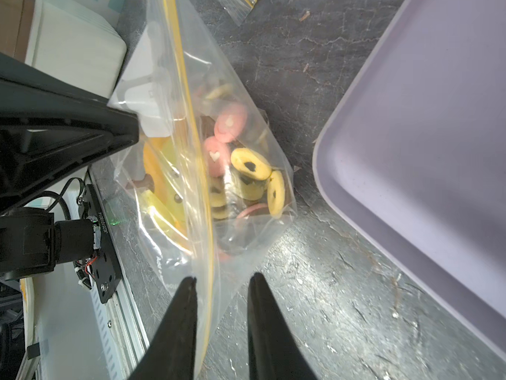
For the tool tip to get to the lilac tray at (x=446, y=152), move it 12 cm to the right, 3 cm up and 5 cm forward.
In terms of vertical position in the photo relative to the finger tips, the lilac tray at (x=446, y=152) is further up.
